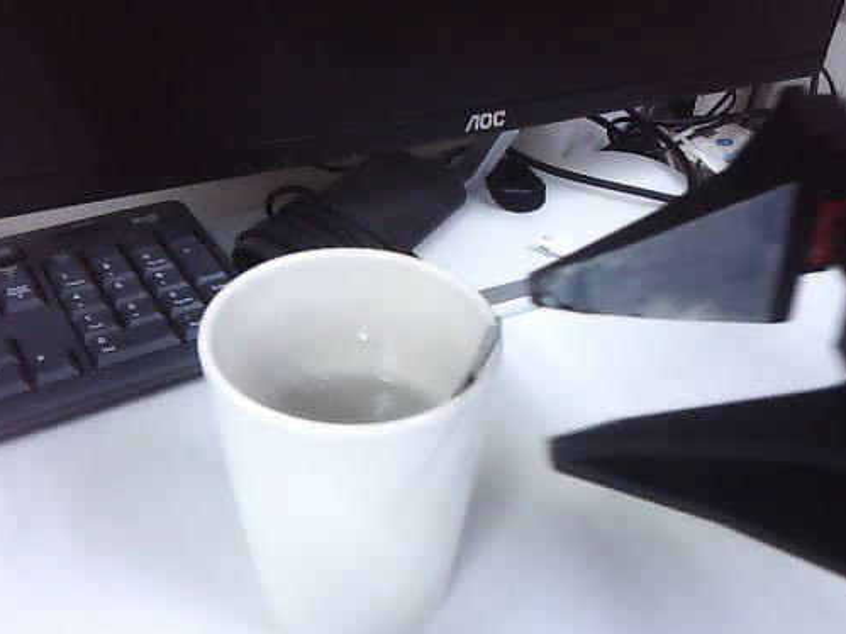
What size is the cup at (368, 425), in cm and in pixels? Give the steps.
Physical size: about 13.3 cm
Endpoints: (325, 250), (418, 626)
Size in the image = sqrt((418 - 325)^2 + (626 - 250)^2) = 387 px
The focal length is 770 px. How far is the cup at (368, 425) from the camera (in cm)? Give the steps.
Depth = focal length * physical size / size in the image = 770 * 13.3 / 387 = 26.5 cm
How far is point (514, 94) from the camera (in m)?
0.41
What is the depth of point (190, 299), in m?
0.36
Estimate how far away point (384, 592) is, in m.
0.24
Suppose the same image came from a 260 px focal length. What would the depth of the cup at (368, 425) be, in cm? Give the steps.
Depth = focal length * physical size / size in the image = 260 * 13.3 / 387 = 8.9 cm
